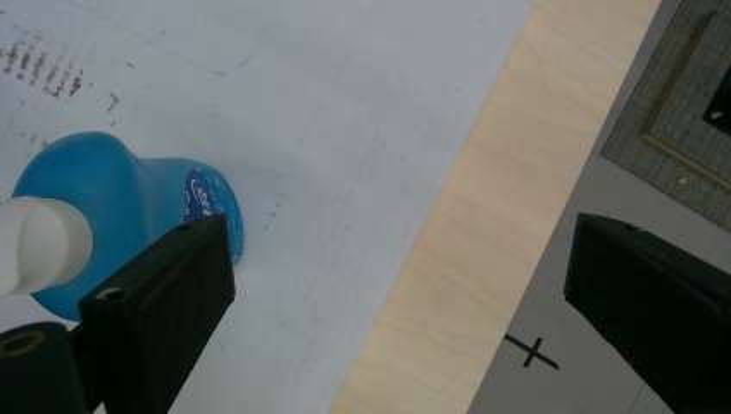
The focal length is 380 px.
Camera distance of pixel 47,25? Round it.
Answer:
31 cm
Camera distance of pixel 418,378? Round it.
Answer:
34 cm
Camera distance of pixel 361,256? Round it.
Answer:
32 cm
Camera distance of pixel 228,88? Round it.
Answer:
32 cm
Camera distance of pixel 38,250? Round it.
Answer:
12 cm
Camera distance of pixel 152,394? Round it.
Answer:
6 cm
